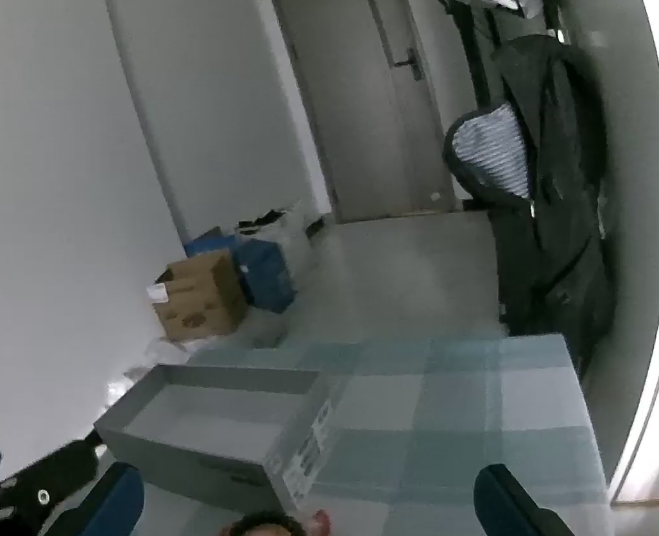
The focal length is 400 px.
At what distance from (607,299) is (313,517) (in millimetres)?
469

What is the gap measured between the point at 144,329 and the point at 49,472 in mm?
1263

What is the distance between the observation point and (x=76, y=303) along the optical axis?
1.013 m

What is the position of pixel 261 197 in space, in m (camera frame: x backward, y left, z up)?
(-2.105, 0.360, 0.389)

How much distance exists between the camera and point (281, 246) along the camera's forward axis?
1659mm

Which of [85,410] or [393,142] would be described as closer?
[85,410]

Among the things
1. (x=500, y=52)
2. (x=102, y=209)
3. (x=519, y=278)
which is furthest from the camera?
(x=102, y=209)

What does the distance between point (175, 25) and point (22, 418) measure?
67.89 inches

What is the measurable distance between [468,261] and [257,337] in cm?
99.2

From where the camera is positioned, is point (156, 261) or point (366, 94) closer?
point (156, 261)

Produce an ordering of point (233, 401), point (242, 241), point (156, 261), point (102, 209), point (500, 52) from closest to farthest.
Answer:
point (233, 401)
point (500, 52)
point (102, 209)
point (156, 261)
point (242, 241)

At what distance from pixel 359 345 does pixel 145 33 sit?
5.427ft

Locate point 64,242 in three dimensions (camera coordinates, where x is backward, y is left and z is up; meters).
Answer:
(-0.996, 0.782, 0.117)

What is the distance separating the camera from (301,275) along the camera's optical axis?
178.9 centimetres

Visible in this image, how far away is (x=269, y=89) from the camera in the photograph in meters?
2.295

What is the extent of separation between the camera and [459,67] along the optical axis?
2129 mm

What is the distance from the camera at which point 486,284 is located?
145.6 cm

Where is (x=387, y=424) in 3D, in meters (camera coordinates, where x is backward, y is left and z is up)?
(-0.298, -0.048, -0.124)

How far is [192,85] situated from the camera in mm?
1625

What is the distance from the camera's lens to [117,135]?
1.207 meters

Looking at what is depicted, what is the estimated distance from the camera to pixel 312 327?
1432 millimetres

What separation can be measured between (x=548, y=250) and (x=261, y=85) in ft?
7.092

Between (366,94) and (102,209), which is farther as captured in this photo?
(366,94)
